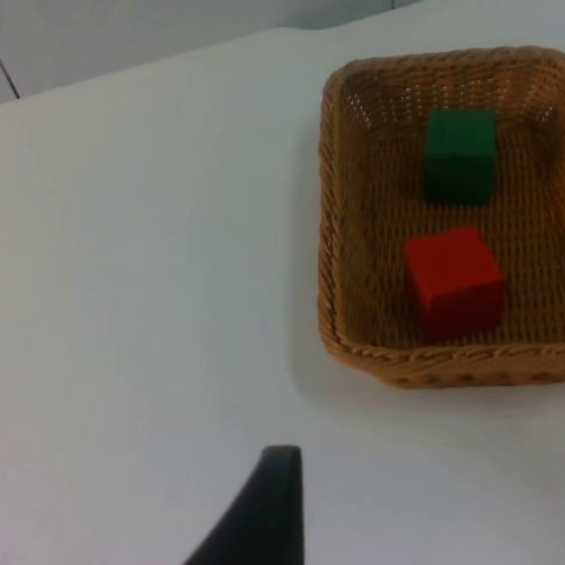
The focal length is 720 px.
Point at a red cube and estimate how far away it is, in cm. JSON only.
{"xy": [453, 273], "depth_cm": 44.2}
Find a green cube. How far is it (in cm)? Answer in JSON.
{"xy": [459, 144], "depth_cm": 51.4}
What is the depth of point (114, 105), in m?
0.689
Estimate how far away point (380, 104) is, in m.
0.591
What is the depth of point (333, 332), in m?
0.421
